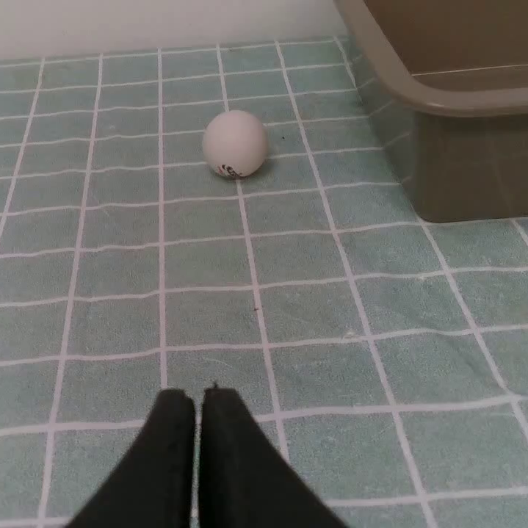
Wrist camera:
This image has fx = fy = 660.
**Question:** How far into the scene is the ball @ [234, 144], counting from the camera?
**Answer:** roughly 385 millimeters

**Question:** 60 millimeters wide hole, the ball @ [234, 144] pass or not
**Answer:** yep

